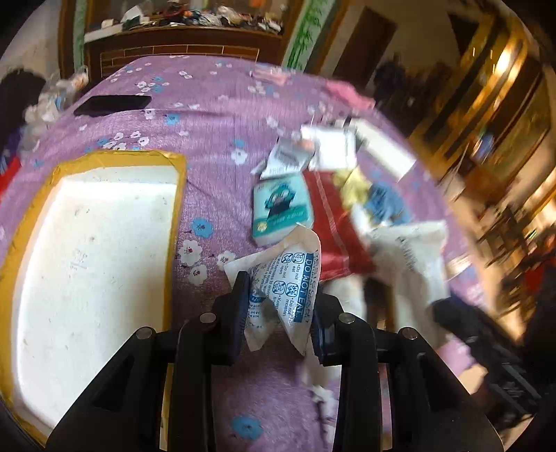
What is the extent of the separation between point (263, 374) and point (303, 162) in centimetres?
20.8

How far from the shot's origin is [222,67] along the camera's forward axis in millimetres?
464

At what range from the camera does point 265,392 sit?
0.13 metres

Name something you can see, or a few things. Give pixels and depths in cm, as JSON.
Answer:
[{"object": "white foam box", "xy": [94, 261], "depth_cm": 14.3}, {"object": "crinkled white desiccant sachet", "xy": [288, 278], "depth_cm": 9.9}]

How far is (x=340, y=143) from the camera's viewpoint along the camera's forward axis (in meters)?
0.27

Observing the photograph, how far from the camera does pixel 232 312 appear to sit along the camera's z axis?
0.08 metres

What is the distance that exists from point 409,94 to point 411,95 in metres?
0.04

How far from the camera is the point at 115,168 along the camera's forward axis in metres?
0.18

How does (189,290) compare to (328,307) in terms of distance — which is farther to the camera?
(189,290)

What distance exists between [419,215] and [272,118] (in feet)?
1.03

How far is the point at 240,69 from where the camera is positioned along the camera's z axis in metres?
0.48

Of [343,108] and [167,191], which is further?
[343,108]

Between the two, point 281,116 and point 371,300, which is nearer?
point 371,300

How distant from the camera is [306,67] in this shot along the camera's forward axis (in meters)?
1.11

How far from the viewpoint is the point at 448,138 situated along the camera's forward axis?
4.624 ft

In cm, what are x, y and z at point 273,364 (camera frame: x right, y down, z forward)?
(-0.1, 10.9, 14.6)

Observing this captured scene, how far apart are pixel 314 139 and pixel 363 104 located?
0.48 metres

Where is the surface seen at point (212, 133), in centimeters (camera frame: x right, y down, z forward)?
(-9.1, -13.6, 27.9)
